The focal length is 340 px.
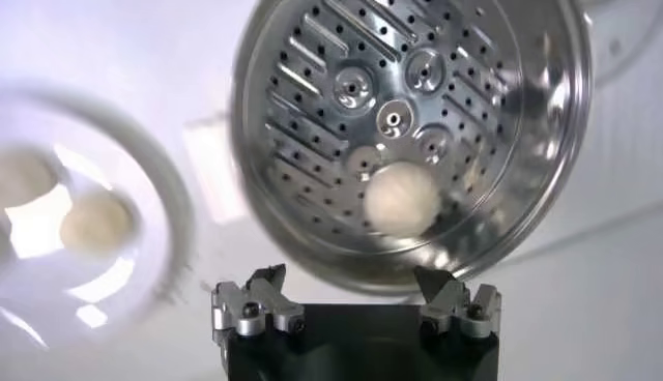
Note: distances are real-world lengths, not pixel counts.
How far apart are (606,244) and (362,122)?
0.590m

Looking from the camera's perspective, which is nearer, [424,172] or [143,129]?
[424,172]

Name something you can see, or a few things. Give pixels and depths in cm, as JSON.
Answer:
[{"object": "steamer", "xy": [539, 156], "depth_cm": 33.2}]

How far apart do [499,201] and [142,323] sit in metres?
0.511

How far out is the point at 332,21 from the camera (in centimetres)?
29.4

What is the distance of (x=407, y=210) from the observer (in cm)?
31.8

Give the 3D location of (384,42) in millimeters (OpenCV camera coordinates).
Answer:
(45, -137, 309)

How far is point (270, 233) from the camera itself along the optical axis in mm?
270

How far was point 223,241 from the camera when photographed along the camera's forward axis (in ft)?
1.607

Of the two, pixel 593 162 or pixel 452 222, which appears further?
pixel 593 162

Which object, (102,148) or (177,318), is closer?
(102,148)

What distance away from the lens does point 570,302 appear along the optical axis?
0.654 m

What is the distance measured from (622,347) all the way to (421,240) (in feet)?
2.231

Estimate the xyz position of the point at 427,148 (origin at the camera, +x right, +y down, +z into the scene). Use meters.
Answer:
(0.093, -0.046, 0.347)

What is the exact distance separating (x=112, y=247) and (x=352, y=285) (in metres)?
0.348

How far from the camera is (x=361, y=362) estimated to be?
0.129m

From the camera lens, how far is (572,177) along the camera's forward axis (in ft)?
1.916

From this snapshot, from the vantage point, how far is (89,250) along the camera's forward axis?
0.450 metres
